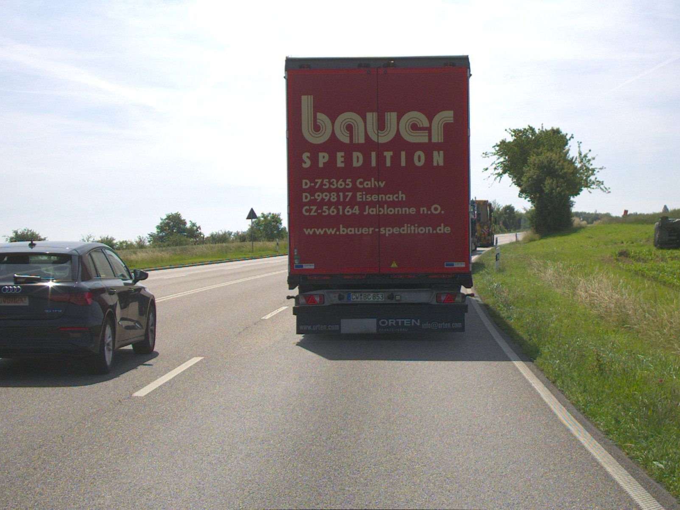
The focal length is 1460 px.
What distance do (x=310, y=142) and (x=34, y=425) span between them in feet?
29.5

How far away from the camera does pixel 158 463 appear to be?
968 cm

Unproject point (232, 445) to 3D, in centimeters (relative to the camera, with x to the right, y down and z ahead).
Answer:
(-78, 137, 1054)

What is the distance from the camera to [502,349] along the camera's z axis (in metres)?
19.1

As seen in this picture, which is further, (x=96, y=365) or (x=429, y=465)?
(x=96, y=365)

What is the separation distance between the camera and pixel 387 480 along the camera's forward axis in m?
8.99

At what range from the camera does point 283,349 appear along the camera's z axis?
741 inches

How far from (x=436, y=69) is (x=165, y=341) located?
5.25 meters

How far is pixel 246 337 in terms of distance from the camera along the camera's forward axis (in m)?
20.7

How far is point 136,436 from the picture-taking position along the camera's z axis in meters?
11.0

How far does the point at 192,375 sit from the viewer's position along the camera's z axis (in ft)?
51.0

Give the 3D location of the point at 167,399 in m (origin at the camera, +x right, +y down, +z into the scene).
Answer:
(-1.57, 1.31, 13.29)

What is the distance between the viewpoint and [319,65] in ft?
64.7

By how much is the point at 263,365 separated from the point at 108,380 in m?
2.16

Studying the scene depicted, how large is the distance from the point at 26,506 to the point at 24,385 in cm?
655

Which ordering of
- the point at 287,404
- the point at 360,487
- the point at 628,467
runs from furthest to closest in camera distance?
1. the point at 287,404
2. the point at 628,467
3. the point at 360,487

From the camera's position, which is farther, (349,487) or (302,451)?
(302,451)

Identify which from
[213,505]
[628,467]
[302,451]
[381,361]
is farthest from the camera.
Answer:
[381,361]

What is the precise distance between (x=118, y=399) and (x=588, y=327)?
10.6 metres

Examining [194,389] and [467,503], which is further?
[194,389]

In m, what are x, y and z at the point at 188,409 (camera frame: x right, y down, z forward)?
(-1.30, 1.32, 12.54)

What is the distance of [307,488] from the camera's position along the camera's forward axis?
8719 millimetres

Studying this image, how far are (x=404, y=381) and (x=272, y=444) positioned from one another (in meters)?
4.70
